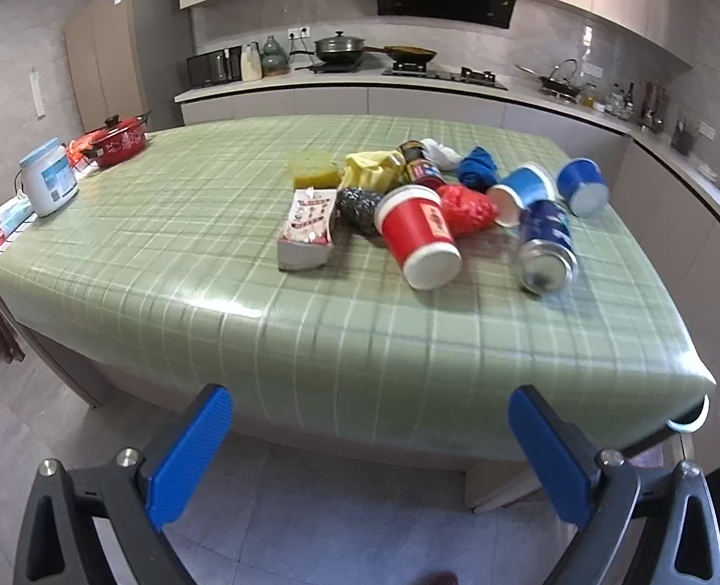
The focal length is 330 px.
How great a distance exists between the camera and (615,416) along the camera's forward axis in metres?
0.23

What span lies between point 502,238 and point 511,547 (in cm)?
96.1

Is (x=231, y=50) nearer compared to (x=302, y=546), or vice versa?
(x=302, y=546)

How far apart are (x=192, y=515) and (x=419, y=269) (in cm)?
109.0

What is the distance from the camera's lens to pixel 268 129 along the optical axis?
0.65 m

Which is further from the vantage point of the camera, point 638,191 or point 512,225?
point 638,191

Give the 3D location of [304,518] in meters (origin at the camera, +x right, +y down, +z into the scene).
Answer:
(-0.173, 0.686, 0.820)

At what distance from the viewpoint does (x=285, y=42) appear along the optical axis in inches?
70.05

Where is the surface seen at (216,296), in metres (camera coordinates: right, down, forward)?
(-0.134, 0.004, 0.287)

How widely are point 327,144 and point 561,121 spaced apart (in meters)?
1.59

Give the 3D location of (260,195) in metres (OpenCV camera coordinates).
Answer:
(-0.137, -0.133, 0.425)

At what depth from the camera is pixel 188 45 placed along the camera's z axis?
1694 mm

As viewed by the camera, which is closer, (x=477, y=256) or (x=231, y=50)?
(x=477, y=256)

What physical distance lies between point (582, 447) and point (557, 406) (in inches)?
7.84

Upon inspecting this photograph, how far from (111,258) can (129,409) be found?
1105mm

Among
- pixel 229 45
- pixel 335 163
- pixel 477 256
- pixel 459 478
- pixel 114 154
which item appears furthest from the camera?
pixel 229 45

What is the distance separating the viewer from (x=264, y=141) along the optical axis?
59.4 cm

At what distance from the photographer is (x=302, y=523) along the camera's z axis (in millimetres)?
809

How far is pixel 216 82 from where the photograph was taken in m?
1.69

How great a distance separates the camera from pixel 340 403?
0.870 ft

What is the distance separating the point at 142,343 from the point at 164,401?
3.185 feet

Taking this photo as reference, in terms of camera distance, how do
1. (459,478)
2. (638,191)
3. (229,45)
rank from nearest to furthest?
(459,478)
(638,191)
(229,45)

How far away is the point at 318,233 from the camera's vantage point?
0.31 metres
